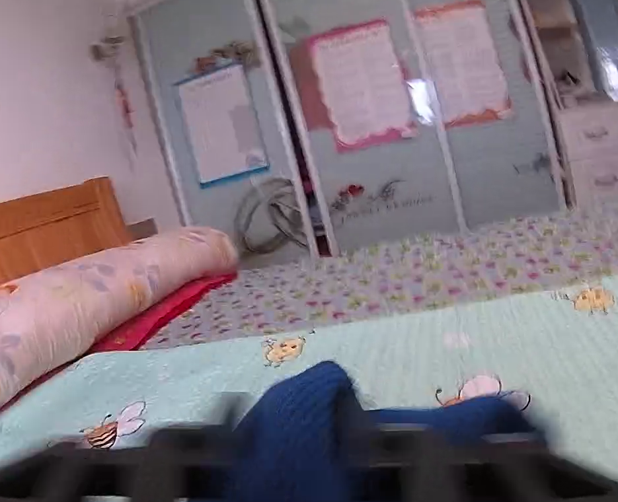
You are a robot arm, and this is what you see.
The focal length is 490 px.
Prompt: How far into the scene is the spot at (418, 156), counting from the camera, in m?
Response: 2.40

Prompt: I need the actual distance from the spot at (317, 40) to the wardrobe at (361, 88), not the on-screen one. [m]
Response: 0.34

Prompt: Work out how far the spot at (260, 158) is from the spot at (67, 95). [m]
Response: 1.06

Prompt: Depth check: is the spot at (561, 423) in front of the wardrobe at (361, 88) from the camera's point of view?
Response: Yes.

